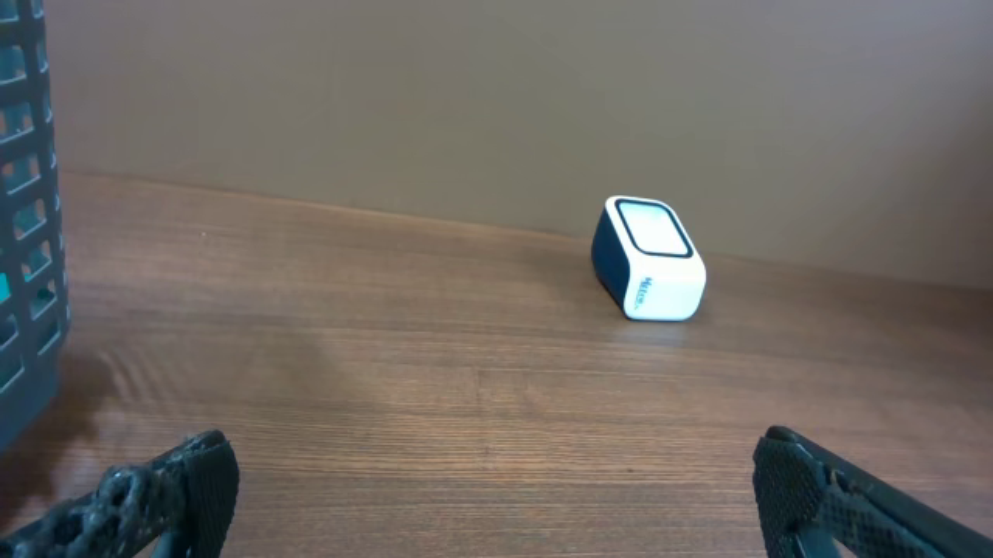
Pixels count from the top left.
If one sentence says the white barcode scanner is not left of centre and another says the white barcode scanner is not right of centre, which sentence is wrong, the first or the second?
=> the second
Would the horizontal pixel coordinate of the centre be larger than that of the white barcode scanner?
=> no
